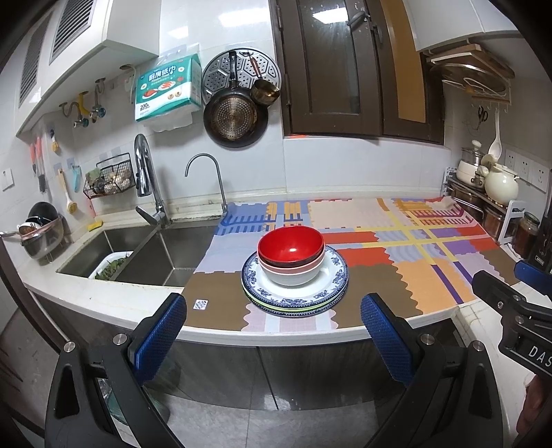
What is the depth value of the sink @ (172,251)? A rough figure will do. 31 inches
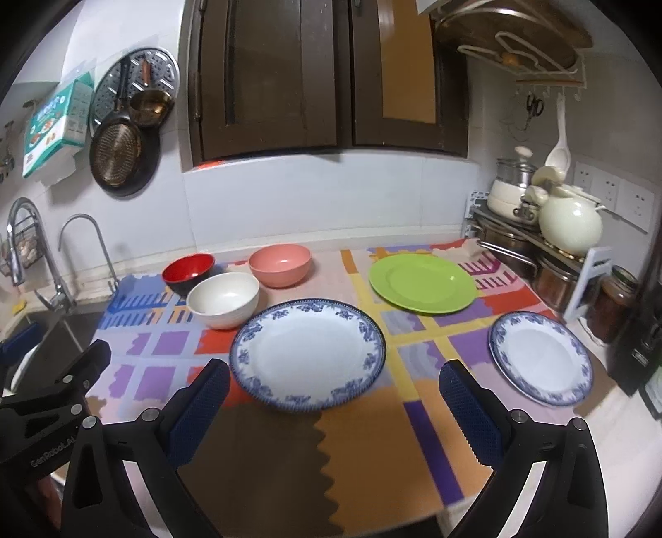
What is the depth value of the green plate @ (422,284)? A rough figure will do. 19 inches
